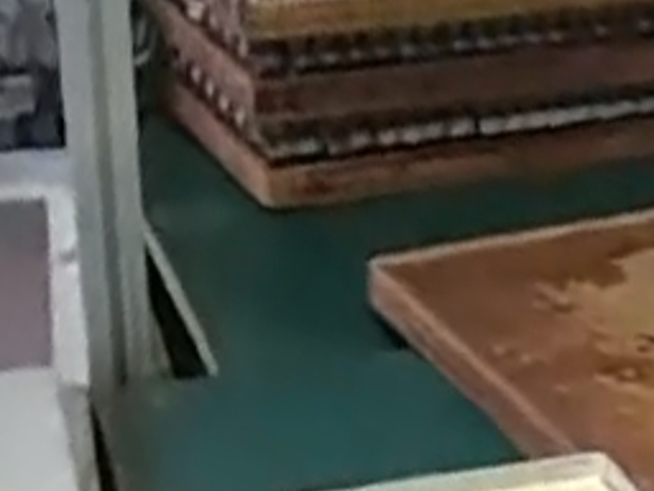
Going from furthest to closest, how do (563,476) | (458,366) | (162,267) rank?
(162,267) → (458,366) → (563,476)

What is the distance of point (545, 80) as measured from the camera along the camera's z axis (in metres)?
1.286

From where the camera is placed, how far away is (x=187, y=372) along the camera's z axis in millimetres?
1024

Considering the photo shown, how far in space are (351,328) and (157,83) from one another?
1.666 ft

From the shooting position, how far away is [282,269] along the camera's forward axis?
1.119m

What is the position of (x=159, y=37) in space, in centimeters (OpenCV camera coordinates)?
(-15.2, -19.1, 142.6)

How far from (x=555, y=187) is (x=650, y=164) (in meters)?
0.114

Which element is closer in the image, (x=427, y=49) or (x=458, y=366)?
(x=458, y=366)

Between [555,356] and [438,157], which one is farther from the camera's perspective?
[438,157]

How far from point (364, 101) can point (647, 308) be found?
1.065ft

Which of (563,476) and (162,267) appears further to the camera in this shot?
(162,267)

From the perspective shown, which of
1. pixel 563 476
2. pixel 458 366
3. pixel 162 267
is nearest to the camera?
pixel 563 476

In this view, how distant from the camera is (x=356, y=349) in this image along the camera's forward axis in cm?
102.3

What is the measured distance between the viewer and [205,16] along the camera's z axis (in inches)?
49.67

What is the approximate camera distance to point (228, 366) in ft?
3.323

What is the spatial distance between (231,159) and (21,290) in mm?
205

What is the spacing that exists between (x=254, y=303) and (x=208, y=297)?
0.103 ft

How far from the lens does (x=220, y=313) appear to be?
3.437 ft

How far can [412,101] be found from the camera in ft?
4.146

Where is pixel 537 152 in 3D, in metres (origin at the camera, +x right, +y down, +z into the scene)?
(0.184, -0.082, 1.326)

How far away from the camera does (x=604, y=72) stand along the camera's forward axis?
4.314ft

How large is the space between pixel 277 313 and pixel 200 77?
34.2 cm

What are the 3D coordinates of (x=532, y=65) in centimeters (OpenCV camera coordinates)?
(17.2, -15.1, 127.0)
